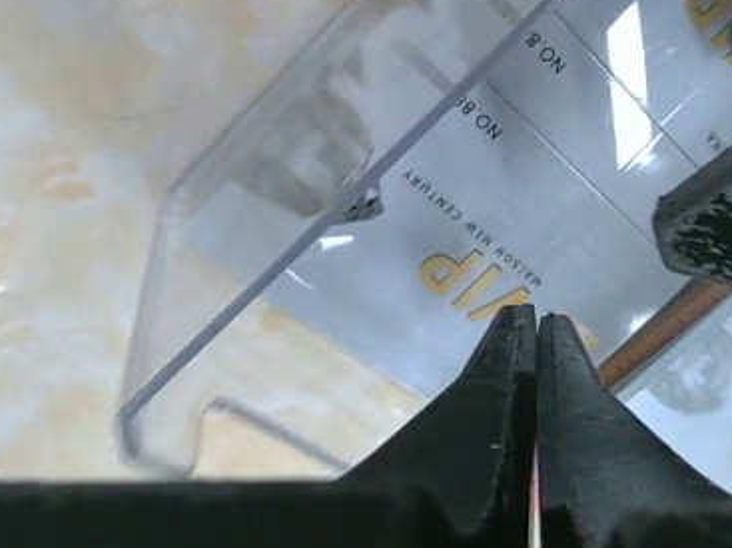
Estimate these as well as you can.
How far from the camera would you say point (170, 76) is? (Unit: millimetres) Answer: 157 mm
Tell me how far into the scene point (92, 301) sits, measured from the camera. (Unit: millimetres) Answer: 178 mm
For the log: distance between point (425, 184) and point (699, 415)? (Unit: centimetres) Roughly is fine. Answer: 10 cm
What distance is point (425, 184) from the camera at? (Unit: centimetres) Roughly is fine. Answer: 16 cm
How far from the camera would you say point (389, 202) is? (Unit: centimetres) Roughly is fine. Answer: 16 cm
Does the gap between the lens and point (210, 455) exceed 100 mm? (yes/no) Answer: Yes
